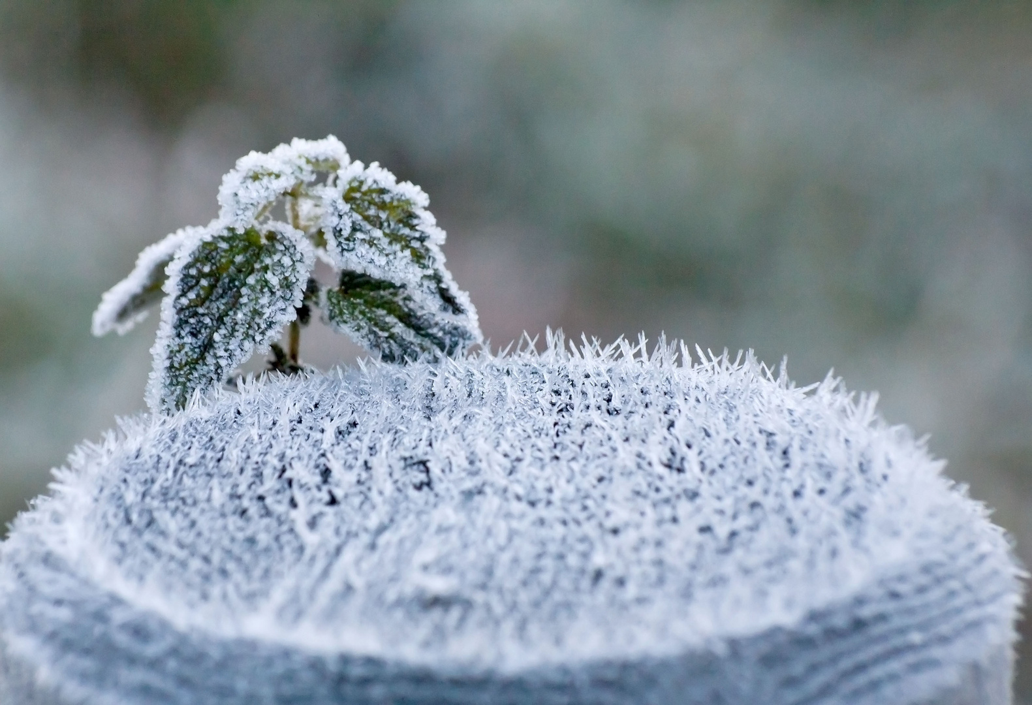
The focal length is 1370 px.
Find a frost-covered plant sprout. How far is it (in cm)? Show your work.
Location: (279, 264)
Opposite edges: (93, 316), (443, 239)
Apparent size = √((443 − 93)² + (316 − 239)²) = 358 px
Actual size ≈ 3.6 cm
Depth = focal length × actual size / apparent size = 1370 × 3.6 / 358 = 13.8 cm
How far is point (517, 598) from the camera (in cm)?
10.3
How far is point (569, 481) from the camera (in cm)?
11.2
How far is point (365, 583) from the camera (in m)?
0.10
